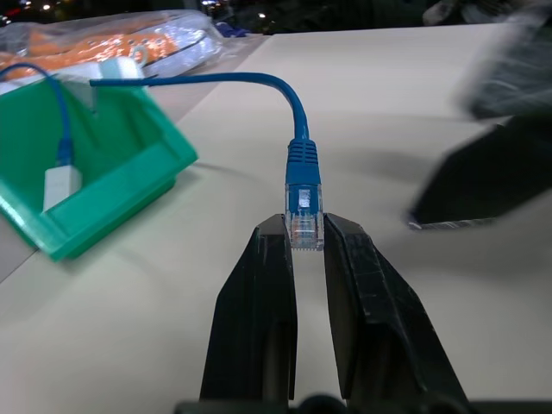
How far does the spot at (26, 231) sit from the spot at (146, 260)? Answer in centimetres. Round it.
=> about 7cm
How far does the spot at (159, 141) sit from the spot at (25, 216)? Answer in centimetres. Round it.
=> about 9cm
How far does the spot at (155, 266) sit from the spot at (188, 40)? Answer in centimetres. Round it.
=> about 35cm
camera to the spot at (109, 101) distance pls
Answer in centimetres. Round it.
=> about 26cm
